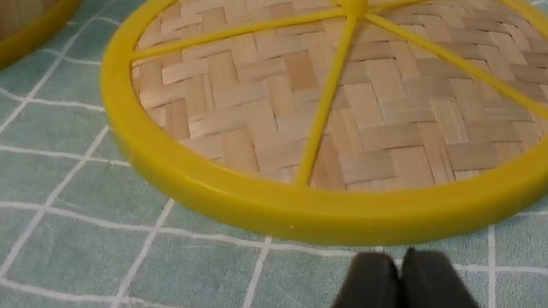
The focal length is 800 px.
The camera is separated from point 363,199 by 31.9 cm.
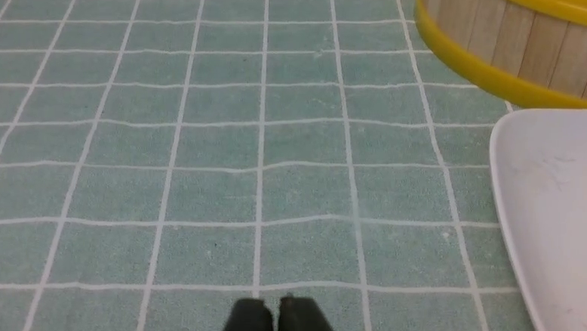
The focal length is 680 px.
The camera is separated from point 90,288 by 28.3 cm.
